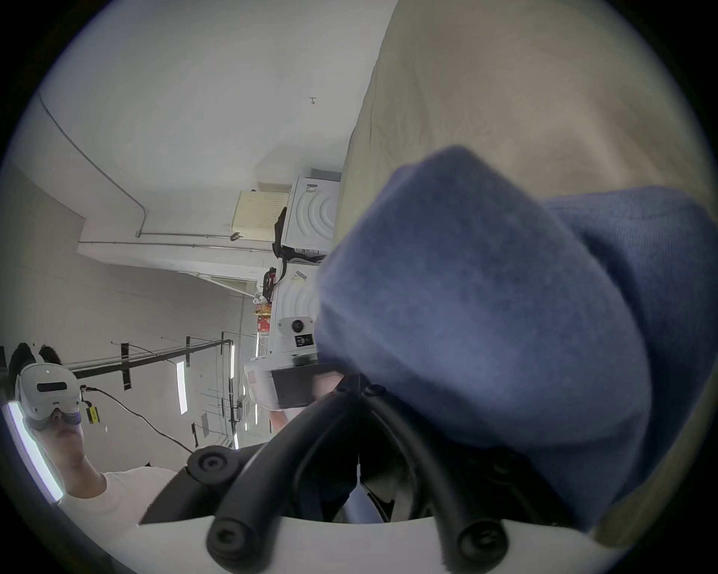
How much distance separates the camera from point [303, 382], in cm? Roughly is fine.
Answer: Maybe 15 centimetres.
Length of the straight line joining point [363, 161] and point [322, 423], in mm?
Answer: 516 millimetres or so.
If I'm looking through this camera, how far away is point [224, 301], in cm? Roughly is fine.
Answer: Close to 612 centimetres.
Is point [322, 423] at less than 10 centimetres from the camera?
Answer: yes
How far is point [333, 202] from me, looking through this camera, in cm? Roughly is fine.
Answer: About 141 centimetres.
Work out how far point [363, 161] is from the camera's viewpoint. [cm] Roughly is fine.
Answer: That's 45 centimetres.
